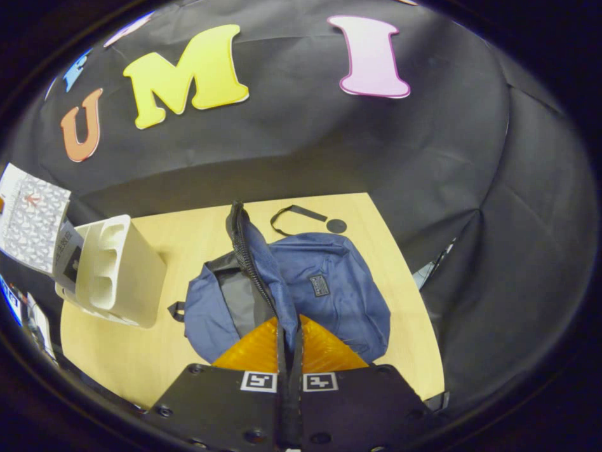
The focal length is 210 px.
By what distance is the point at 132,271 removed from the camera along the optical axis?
320mm

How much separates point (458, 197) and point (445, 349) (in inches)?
33.54

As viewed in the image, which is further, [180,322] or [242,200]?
[242,200]

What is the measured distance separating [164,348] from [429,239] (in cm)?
98.7

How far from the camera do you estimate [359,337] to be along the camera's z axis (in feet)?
1.02

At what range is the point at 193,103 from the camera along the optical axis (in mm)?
402

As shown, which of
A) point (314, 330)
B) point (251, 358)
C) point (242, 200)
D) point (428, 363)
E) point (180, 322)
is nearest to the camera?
point (251, 358)

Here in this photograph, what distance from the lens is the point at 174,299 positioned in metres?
0.41

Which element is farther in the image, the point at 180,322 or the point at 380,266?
the point at 380,266

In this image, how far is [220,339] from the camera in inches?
12.24

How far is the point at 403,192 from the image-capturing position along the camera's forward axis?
64.1 centimetres

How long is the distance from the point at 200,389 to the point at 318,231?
0.54 metres

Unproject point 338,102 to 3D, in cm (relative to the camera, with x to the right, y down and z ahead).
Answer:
(9.7, -34.3, 42.3)

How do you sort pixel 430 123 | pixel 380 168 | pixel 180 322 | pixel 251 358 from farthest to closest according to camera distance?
pixel 380 168
pixel 430 123
pixel 180 322
pixel 251 358

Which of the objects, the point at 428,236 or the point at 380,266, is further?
the point at 428,236

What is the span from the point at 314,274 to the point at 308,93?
473 mm

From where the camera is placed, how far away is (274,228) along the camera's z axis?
58.3 centimetres

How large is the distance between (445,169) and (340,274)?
518 mm

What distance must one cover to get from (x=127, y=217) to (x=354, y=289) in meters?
0.52

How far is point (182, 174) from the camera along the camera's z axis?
1.784 ft

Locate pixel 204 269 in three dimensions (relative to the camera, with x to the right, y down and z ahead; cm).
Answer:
(-22.8, 11.4, 44.7)

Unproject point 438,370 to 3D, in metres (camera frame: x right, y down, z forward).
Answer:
(0.296, 0.321, 0.252)

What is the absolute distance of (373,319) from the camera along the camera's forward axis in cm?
33.2
